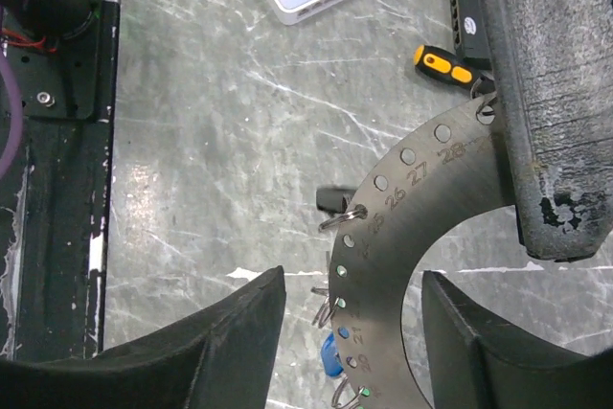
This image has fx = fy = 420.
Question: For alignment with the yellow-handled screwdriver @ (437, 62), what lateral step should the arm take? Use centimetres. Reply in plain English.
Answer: The off-center distance of the yellow-handled screwdriver @ (437, 62) from the gripper centerline is 7.3 centimetres right.

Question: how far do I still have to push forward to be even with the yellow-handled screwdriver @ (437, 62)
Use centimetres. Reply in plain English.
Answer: The approach-axis offset between the TCP and the yellow-handled screwdriver @ (437, 62) is 31.9 centimetres.

